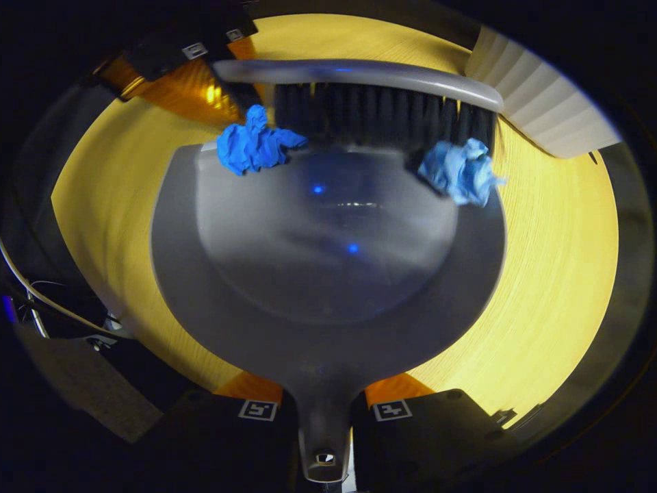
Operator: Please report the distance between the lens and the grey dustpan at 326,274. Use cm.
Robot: Roughly 13.7 centimeters from the viewpoint.
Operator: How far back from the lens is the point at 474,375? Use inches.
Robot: The point at 474,375 sits about 5.1 inches away.
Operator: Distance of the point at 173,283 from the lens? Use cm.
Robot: I'd say 10.7 centimeters.
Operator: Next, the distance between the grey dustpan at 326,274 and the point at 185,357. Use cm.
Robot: The distance is about 15.5 centimeters.
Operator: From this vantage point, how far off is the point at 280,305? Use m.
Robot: Estimated at 0.136 meters.
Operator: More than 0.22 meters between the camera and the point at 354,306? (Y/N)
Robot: N
